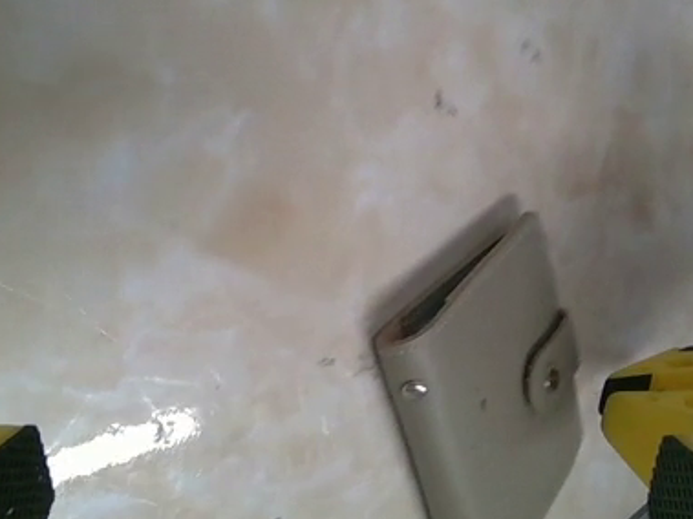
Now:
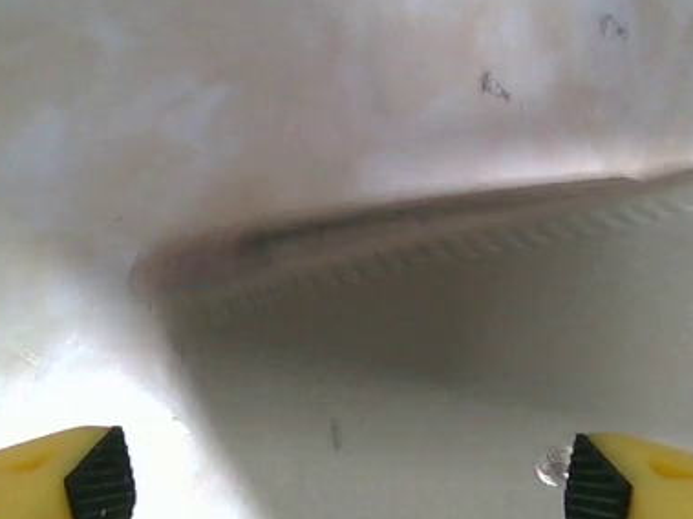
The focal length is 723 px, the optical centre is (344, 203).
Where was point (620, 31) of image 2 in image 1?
[537, 55]
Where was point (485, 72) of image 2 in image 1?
[438, 92]
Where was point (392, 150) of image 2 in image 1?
[371, 159]
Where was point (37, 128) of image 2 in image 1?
[113, 148]
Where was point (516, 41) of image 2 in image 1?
[460, 66]
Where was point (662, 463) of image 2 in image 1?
on the gripper
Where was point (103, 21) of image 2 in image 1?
[159, 60]
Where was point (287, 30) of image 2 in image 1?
[292, 63]
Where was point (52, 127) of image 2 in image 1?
[124, 146]
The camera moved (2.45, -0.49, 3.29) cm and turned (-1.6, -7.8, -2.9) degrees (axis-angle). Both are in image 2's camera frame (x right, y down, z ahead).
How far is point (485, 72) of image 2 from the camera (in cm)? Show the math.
In image 1: (438, 92)
Lens distortion: small
Corrected for the turn = (438, 92) rotated by (1.6, 7.8, 2.9) degrees = (547, 75)
Parallax in x = 547 − 485 = 62 px
Pixels from centre = 547 − 344 = 203 px
Depth = (focal length × move right − pixels from centre × move ahead) / parallax = (723 × 2.45 − 203 × 3.29) / 62 = (1771.35 − 667.87) / 62 = 1103.48 / 62 = 17.8 cm
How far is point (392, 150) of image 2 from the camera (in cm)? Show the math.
In image 1: (371, 159)
Lens distortion: small
Corrected for the turn = (371, 159) rotated by (1.6, 7.8, 2.9) degrees = (474, 142)
Parallax in x = 474 − 392 = 82 px
Pixels from centre = 474 − 344 = 130 px
Depth = (focal length × move right − pixels from centre × move ahead) / parallax = (723 × 2.45 − 130 × 3.29) / 82 = (1771.35 − 427.7) / 82 = 1343.65 / 82 = 16.4 cm
